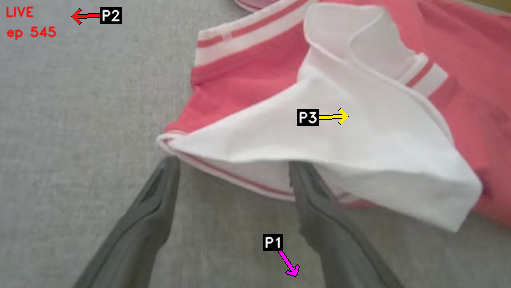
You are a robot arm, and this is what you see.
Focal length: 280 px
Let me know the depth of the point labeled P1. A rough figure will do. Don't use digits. one hundred fifteen millimetres
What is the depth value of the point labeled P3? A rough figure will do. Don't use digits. one hundred fourteen millimetres
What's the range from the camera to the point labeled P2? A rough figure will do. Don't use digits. one hundred seventy-one millimetres
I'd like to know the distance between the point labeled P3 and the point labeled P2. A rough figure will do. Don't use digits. one hundred eighty-one millimetres
